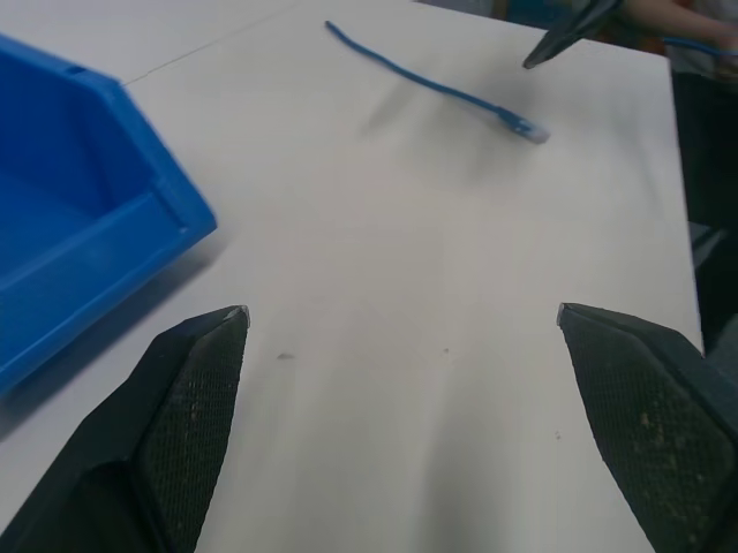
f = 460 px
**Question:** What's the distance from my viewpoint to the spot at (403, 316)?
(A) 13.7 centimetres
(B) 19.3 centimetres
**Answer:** (B)

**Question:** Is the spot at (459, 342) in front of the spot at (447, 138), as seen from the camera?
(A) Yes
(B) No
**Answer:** (A)

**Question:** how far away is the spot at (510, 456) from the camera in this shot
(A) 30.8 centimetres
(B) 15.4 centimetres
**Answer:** (B)

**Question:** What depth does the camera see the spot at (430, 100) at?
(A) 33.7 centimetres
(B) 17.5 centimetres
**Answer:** (A)

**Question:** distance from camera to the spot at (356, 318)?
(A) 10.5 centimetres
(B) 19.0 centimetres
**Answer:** (B)

